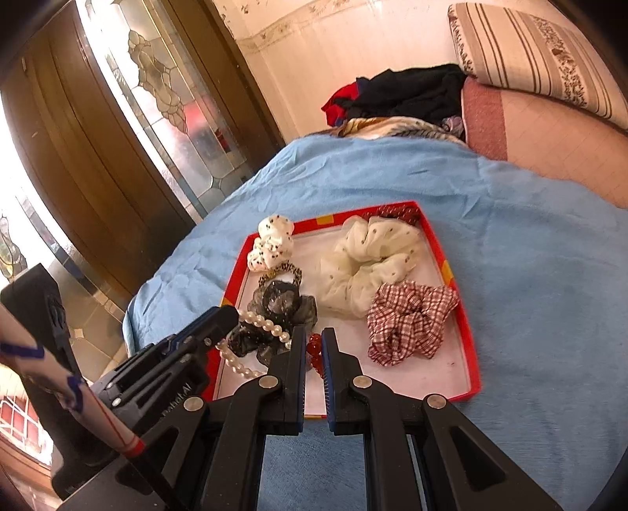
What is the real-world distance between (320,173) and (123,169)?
0.699 meters

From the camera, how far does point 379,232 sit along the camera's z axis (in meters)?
0.248

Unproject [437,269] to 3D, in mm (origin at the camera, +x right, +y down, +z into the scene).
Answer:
(145, -2, 248)

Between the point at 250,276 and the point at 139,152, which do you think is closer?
the point at 250,276

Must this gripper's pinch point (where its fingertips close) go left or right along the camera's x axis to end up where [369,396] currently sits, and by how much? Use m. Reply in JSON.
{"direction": "right", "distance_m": 0.019}

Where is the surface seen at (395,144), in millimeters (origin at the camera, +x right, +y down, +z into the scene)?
(197, -291, 472)

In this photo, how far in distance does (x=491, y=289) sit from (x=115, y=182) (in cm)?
101.7

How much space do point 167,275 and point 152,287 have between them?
5.1 cm

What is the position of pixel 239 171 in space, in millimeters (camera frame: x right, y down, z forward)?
(-317, -446, 983)

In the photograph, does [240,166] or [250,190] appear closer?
[250,190]

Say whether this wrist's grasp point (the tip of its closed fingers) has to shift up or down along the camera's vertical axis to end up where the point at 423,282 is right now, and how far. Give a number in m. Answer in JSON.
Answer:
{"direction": "up", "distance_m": 0.024}

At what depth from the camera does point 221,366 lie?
0.257 metres

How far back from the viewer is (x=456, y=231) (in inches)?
11.07

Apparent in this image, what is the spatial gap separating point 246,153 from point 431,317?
41.46 inches

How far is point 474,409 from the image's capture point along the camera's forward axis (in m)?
0.145

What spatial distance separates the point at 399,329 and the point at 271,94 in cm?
118.8

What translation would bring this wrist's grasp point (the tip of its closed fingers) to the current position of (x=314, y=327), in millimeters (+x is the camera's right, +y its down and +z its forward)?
(3, 23, 124)

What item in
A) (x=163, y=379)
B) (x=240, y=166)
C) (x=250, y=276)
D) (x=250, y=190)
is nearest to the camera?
(x=163, y=379)

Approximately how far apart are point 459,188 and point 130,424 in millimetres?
476

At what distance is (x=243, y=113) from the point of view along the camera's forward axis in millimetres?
886

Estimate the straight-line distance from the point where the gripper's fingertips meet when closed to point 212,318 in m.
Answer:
0.075

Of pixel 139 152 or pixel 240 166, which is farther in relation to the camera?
pixel 240 166

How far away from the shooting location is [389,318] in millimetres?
194

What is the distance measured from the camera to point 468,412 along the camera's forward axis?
0.146 meters

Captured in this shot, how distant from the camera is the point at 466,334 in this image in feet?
0.559

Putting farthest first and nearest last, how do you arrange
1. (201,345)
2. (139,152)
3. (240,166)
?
(240,166) > (139,152) > (201,345)

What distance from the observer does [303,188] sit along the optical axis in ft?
1.646
